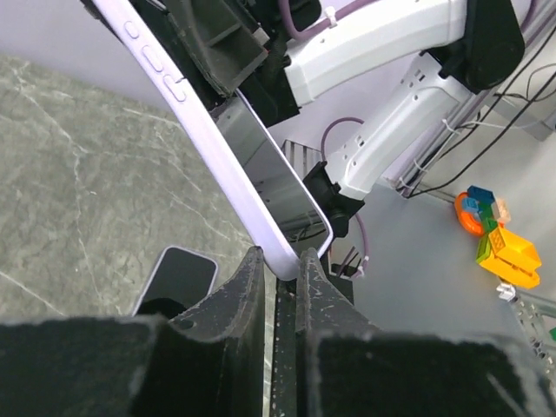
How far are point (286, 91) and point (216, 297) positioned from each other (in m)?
0.293

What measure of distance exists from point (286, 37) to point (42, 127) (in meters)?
0.448

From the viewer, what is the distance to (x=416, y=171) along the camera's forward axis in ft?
2.728

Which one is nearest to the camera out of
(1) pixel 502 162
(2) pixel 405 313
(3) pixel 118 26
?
(3) pixel 118 26

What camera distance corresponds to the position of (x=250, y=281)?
0.105 metres

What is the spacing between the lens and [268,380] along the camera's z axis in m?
0.446

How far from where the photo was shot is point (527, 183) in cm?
103.2

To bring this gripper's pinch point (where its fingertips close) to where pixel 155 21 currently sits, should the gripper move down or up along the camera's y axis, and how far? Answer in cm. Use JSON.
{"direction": "up", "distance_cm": 11.4}

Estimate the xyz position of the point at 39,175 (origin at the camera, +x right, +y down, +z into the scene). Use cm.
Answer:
(-32.4, -4.4, 52.8)

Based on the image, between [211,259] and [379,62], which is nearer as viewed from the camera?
[379,62]

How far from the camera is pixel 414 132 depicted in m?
0.446

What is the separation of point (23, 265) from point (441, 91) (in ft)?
1.667

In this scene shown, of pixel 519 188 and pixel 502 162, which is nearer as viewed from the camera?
pixel 502 162

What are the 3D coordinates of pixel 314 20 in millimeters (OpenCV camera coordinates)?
(33, -167, 330)

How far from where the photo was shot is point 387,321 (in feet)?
1.897

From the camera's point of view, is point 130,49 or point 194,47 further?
point 194,47

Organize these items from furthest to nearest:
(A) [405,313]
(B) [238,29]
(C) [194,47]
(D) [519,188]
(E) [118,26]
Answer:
1. (D) [519,188]
2. (A) [405,313]
3. (B) [238,29]
4. (C) [194,47]
5. (E) [118,26]

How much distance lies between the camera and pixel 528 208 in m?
1.103

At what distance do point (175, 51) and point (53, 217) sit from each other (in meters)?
0.391

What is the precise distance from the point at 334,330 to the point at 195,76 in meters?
0.155

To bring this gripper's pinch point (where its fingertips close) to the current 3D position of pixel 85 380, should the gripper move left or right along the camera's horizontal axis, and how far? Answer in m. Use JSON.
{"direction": "left", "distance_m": 0.020}

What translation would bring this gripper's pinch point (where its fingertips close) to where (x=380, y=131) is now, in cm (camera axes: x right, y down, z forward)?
(12.2, -11.3, 30.5)

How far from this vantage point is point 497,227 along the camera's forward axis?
81.9cm

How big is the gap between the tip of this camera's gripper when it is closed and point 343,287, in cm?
46.5

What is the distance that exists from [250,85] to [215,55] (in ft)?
0.489

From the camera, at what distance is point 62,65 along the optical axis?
72.6 centimetres

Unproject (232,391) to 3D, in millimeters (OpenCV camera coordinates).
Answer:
(-8, 32, 66)
